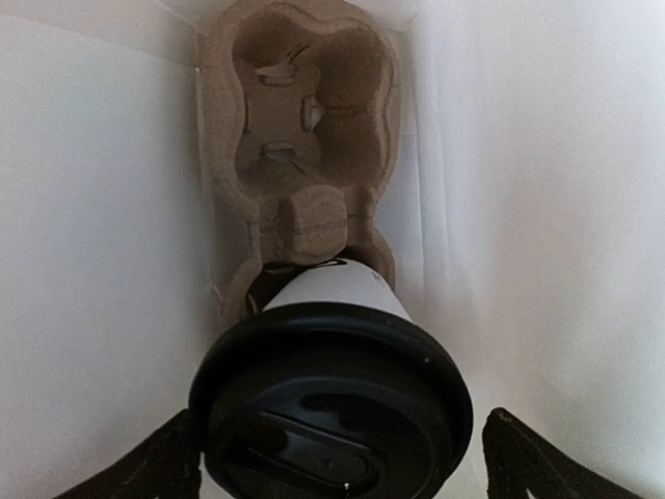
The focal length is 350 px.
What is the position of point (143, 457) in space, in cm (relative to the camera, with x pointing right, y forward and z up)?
(-4.5, 6.3, -4.9)

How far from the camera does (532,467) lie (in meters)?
0.06

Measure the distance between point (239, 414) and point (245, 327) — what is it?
0.85 inches

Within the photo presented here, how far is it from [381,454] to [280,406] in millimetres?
29

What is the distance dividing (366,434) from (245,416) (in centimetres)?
2.9

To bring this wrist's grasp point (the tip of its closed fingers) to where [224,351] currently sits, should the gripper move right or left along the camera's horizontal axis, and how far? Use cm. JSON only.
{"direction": "left", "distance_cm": 3.0}

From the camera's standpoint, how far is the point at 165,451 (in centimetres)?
7.0

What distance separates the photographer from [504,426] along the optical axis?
0.08 m

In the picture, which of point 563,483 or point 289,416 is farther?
point 289,416

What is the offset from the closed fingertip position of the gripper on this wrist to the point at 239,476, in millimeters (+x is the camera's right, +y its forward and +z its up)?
(-28, -12, -8)

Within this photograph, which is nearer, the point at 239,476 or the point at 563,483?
the point at 563,483

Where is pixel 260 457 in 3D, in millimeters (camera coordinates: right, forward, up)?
(-20, 80, -55)

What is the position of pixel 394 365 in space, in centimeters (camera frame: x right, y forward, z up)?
(1.3, 8.0, -2.8)

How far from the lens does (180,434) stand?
0.08m

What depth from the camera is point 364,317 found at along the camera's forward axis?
0.275 ft

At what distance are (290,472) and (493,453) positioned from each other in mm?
58

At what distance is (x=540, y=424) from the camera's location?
0.605 ft

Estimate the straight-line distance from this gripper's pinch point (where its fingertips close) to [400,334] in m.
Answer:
0.04

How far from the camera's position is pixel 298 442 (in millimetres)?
78

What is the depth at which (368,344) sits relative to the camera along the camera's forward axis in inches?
3.25

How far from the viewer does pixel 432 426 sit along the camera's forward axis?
0.248 ft

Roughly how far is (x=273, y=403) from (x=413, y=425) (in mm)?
33
